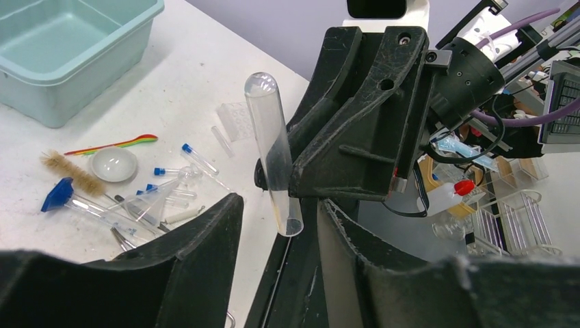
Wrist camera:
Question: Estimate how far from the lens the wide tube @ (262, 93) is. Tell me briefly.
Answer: About 10.4cm.

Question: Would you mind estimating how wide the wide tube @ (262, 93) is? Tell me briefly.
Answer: 1.2cm

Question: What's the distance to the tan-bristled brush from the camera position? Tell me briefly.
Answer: Maybe 43.8cm.

